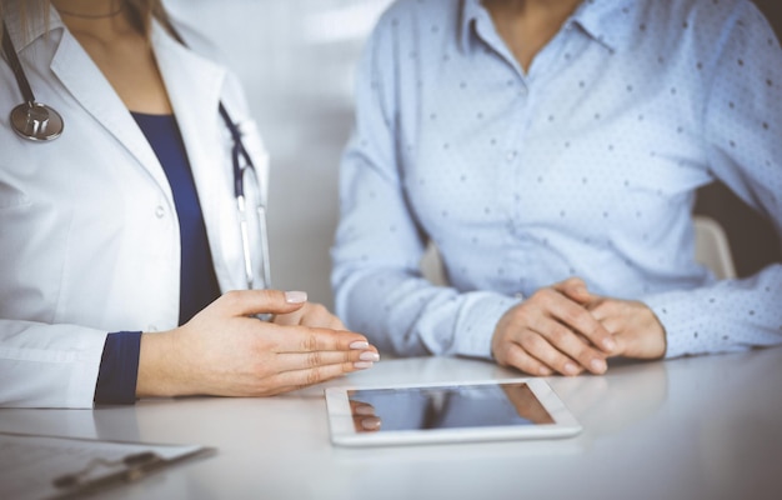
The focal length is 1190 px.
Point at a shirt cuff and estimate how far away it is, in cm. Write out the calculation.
Position in the image: (119, 369)
Edge pixels: (113, 404), (126, 331)
Span in the image = √((126 - 113)² + (404 - 331)²) = 74 px
True span ≈ 7.2 cm
Depth = focal length · true span / span in the image = 1190 · 7.2 / 74 = 115.8 cm
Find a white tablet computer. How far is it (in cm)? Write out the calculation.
Position in the image: (447, 414)
Edge pixels: (330, 416), (567, 411)
Span in the image = √((567 - 330)² + (416 - 411)²) = 237 px
True span ≈ 21.3 cm
Depth = focal length · true span / span in the image = 1190 · 21.3 / 237 = 106.9 cm
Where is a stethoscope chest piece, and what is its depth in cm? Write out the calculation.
Position in the image: (36, 121)
Edge pixels: (11, 115), (61, 129)
Span in the image = √((61 - 11)² + (129 - 115)²) = 52 px
True span ≈ 5.3 cm
Depth = focal length · true span / span in the image = 1190 · 5.3 / 52 = 121.3 cm
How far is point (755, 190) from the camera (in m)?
1.447
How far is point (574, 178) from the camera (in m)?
1.463
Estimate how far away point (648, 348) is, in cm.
131.2
